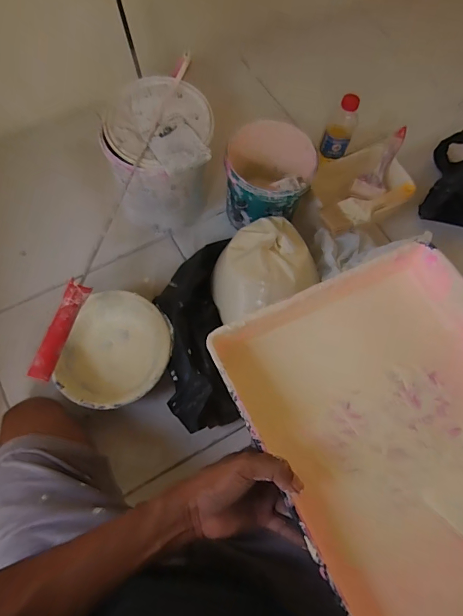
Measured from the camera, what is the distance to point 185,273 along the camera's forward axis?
0.703 meters

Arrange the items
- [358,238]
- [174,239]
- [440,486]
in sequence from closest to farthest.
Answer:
[440,486] → [358,238] → [174,239]

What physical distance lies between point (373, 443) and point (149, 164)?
0.518 meters

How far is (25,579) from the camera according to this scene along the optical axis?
0.908ft

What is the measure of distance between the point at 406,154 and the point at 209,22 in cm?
61.8

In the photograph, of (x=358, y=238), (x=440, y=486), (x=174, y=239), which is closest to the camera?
(x=440, y=486)

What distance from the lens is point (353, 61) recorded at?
1115 millimetres

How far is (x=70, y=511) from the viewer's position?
16.69 inches

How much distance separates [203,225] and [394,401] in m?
0.560

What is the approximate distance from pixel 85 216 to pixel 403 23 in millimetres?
989

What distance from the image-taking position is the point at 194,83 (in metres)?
1.062

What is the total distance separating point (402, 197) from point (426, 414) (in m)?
0.477

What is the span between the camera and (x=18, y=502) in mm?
447

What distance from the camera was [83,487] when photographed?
45.5 centimetres

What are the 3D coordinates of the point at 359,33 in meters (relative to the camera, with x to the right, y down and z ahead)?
(0.352, -0.757, 1.075)

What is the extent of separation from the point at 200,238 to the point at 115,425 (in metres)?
0.414

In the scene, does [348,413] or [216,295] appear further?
[216,295]

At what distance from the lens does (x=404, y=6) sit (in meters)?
1.032

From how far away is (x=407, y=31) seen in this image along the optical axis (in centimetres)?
106.1

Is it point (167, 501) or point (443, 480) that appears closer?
point (167, 501)

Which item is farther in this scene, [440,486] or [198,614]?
[440,486]

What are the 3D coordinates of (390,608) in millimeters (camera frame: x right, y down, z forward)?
(132, 249, 315)

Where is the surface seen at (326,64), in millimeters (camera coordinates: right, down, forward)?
(272, -702, 1120)
